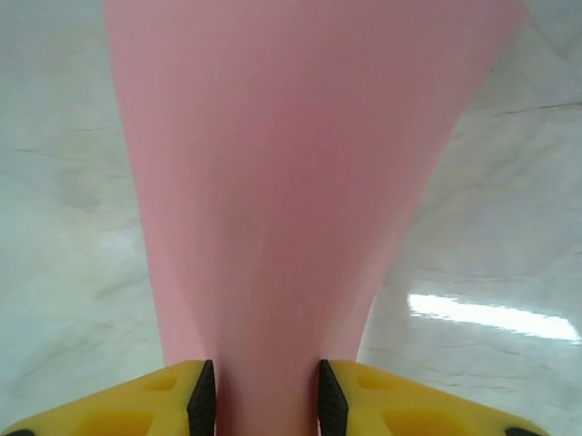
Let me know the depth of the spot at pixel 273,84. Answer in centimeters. 16.9 cm
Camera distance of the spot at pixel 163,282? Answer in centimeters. 22.0 cm
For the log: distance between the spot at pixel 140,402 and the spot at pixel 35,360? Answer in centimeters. 25.7 cm
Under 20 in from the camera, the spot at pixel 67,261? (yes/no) yes
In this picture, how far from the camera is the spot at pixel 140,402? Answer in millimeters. 70 mm
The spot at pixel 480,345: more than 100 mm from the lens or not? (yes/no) yes
